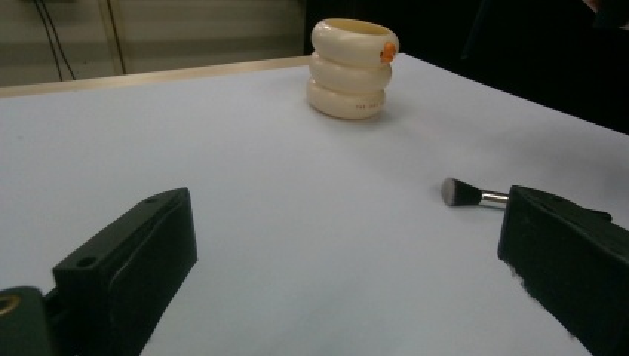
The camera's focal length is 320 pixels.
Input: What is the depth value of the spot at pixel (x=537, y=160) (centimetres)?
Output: Maybe 36.9 cm.
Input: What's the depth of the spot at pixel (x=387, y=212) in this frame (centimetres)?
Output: 25.9 cm or so.
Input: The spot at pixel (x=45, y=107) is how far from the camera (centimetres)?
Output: Around 32.3 cm.
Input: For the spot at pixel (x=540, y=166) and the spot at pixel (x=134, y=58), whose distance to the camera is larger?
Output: The spot at pixel (x=134, y=58), by depth.
